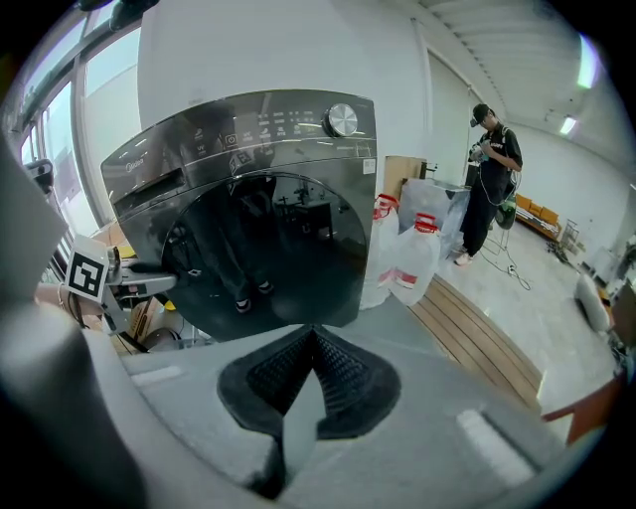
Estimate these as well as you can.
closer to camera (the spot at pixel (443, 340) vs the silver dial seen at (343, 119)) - the silver dial seen at (343, 119)
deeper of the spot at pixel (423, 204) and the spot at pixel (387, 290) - the spot at pixel (423, 204)
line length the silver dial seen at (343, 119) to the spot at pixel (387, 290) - 29.5 in
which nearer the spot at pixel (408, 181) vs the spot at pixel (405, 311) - the spot at pixel (405, 311)
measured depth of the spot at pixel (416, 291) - 29.4 in
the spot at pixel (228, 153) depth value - 7.7 in
